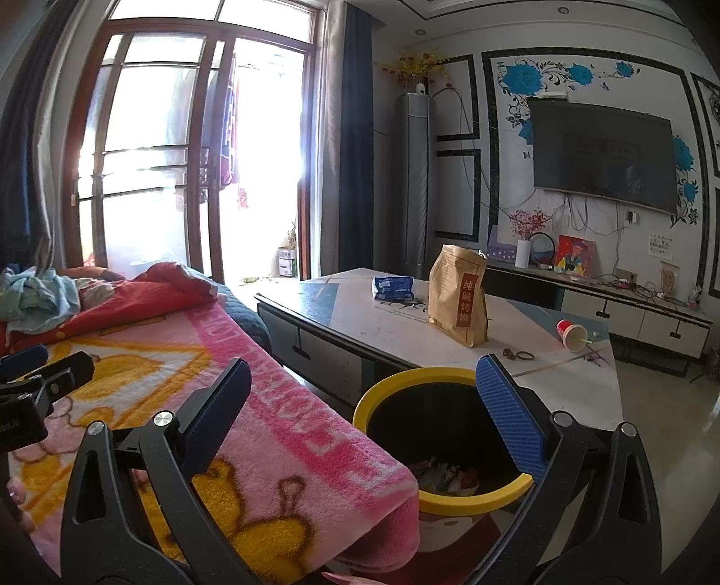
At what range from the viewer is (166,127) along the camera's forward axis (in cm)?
118.7

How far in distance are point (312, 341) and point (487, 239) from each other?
1832 millimetres

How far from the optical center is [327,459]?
211mm

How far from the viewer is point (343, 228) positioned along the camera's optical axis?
1974 millimetres

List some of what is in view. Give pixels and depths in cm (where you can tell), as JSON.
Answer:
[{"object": "yellow-rimmed black trash bin", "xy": [446, 432], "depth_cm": 44.3}, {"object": "tipped red paper cup", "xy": [572, 335], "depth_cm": 60.8}, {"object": "coffee table", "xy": [351, 315], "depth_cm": 91.0}, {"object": "blue packet", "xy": [394, 288], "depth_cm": 106.4}, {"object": "TV", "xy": [603, 158]}, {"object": "brown paper bag", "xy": [459, 297], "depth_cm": 68.2}]

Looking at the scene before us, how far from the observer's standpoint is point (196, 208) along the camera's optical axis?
1.425 metres

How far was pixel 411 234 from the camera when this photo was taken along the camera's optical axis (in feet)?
7.308

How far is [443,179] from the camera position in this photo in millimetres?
2277

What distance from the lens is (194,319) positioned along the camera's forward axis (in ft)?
1.598

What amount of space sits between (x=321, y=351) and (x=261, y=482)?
2.291ft

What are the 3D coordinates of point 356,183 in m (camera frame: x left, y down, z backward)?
(0.030, -0.762, -1.954)

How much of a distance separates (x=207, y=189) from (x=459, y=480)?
185.3cm

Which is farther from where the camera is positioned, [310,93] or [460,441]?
[310,93]

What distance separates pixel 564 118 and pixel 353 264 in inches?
80.51

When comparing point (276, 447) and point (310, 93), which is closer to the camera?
point (276, 447)

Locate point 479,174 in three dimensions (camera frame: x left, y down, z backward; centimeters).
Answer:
(-99.7, -93.8, -204.7)

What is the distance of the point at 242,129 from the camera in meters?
2.036

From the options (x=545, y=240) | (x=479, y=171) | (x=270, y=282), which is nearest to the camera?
(x=545, y=240)
